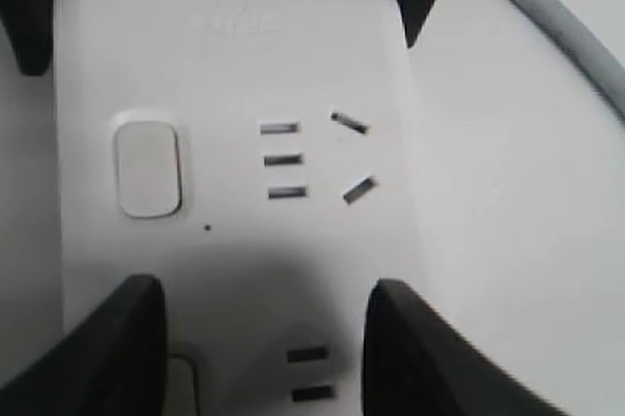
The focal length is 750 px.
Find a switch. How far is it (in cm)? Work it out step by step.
Location: (145, 144)
Edges: (144, 121), (151, 217)
Apparent size = √((151 − 144)² + (217 − 121)²) = 96 px
True size ≈ 1.8 cm
Distance from the camera = focal length × true size / apparent size = 750 × 1.8 / 96 = 14.1 cm
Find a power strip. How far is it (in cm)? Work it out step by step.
Location: (234, 86)
Edges: (64, 251), (419, 238)
Apparent size = √((419 − 64)² + (251 − 238)²) = 355 px
True size ≈ 6.5 cm
Distance from the camera = focal length × true size / apparent size = 750 × 6.5 / 355 = 13.7 cm
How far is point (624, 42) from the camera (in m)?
0.196
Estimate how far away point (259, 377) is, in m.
0.129
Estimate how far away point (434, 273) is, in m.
0.142
